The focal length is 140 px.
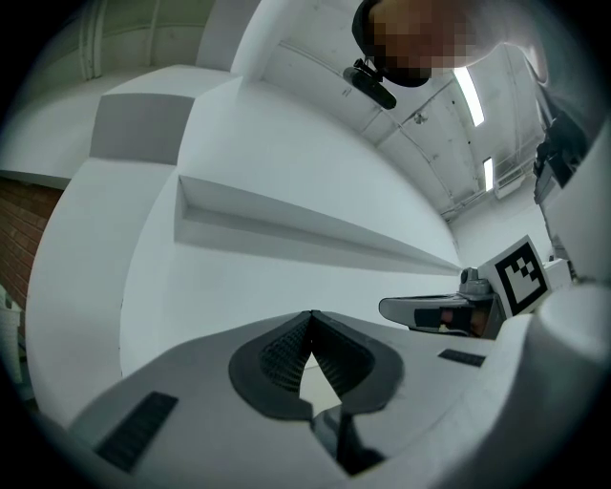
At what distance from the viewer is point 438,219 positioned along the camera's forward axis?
2.29m

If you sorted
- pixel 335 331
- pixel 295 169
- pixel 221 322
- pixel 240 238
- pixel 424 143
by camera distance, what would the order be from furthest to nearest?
pixel 424 143, pixel 295 169, pixel 240 238, pixel 221 322, pixel 335 331

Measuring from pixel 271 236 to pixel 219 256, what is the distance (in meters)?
0.21

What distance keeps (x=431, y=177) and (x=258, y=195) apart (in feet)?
10.30

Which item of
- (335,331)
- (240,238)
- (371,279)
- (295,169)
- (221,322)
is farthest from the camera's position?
(371,279)

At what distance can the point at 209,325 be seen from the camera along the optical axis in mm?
342

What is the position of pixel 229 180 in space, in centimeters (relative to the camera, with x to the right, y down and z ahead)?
(-23.2, -18.5, 38.2)

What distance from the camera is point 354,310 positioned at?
620 mm

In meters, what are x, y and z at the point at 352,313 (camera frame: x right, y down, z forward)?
(0.208, 0.327, 0.608)

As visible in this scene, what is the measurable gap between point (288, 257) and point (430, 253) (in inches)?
50.97

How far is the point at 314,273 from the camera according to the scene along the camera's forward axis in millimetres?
591

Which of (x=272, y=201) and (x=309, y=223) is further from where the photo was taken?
(x=309, y=223)

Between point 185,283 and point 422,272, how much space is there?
1.72m

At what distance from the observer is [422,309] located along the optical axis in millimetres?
113

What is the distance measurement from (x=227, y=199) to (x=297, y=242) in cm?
31.7

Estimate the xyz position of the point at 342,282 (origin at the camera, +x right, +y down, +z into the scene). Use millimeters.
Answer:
(162, 184, 647)

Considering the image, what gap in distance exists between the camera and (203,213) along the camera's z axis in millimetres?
454

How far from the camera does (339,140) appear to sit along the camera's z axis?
989 millimetres

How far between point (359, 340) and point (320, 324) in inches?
1.47

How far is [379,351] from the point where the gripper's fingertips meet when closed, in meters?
0.06

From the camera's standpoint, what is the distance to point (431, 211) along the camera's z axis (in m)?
2.03

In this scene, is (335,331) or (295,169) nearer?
(335,331)

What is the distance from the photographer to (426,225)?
1355mm

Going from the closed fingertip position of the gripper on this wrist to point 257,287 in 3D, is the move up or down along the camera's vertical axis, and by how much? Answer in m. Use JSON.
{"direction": "down", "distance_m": 0.099}

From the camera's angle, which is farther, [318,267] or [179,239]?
[318,267]

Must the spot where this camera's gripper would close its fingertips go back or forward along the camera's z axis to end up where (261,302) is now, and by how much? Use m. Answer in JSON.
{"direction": "forward", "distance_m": 0.337}

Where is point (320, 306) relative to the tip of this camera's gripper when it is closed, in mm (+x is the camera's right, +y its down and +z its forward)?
(43, 200, 438)
